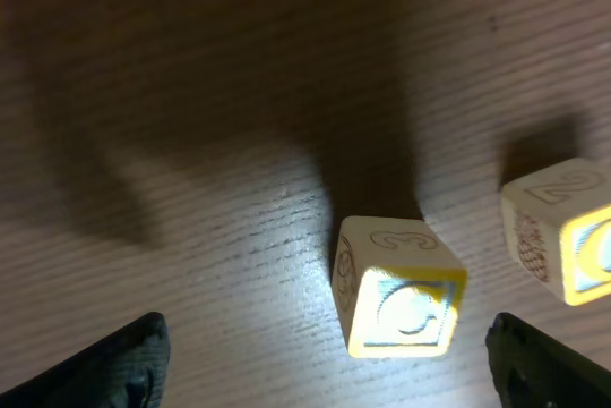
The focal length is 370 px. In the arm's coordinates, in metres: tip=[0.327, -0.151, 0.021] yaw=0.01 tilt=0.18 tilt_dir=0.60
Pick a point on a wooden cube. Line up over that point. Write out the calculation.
Wooden cube: at (585, 214)
Where the gripper would land: (308, 272)
Offset right in the image ≈ 0.069 m
Offset up in the image ≈ 0.029 m
Image right, in the arm's axes = (cos(yaw), sin(yaw)) = (cos(0.01), sin(0.01)) = (1.000, 0.010)
Image up, in the arm's axes = (-sin(yaw), cos(yaw)) = (-0.010, 1.000)
Move = offset right · image right + offset up · image up = 0.069 · (1.000, 0.010) + 0.029 · (-0.010, 1.000) = (0.069, 0.030) m
Goal = tip + move = (0.327, -0.151) + (0.069, 0.030) = (0.396, -0.121) m
Distance to move = √(0.069² + 0.030²) = 0.075 m
Lined up to begin with (within 0.02 m)? 0.075 ≥ 0.02, so no
